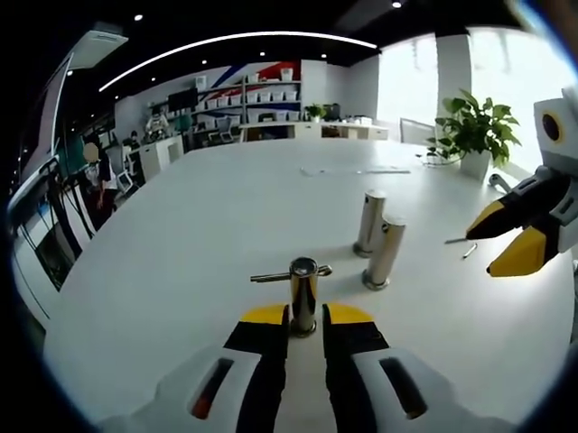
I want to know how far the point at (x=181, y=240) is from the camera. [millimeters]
204
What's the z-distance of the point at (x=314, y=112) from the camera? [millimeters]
2928
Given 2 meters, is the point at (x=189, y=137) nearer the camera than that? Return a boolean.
false
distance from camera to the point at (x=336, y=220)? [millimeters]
243
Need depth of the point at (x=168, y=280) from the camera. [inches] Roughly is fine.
6
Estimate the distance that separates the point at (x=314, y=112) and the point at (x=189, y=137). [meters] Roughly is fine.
3.37
